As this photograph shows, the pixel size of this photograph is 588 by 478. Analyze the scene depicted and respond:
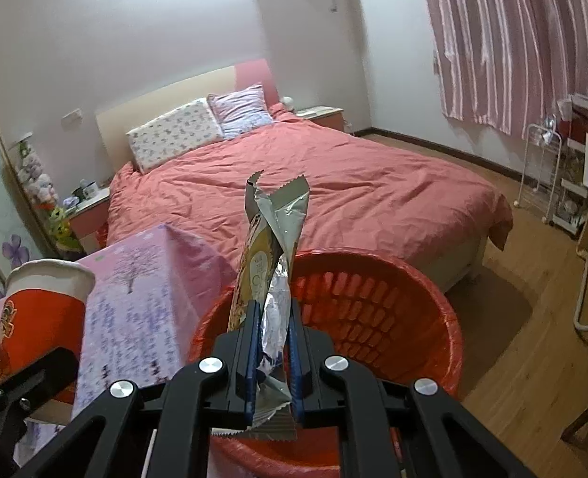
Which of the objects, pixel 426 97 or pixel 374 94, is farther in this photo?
pixel 374 94

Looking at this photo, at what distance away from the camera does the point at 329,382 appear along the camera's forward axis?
0.071 meters

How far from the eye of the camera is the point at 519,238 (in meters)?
1.259

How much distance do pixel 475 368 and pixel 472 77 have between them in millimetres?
2010

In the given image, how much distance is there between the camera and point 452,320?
24.0 centimetres

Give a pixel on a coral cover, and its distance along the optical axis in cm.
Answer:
(322, 185), 111.3 cm

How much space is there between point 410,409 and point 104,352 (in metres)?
0.335

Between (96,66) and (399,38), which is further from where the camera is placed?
(399,38)

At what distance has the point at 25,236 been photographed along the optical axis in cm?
149.9

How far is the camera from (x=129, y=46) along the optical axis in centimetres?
160.7

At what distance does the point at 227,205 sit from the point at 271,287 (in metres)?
1.057

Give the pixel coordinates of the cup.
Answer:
(39,312)

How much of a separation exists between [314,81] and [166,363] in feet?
9.119

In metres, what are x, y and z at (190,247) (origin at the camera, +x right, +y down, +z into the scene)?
(-0.200, 0.017, 0.538)

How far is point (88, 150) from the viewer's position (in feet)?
5.882

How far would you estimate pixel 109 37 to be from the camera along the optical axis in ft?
4.872

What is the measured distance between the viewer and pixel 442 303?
0.850 feet

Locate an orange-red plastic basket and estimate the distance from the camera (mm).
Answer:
[392,307], 348 mm

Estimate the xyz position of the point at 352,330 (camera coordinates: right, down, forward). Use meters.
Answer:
(0.091, 0.139, 0.424)

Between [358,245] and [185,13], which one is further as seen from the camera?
[185,13]
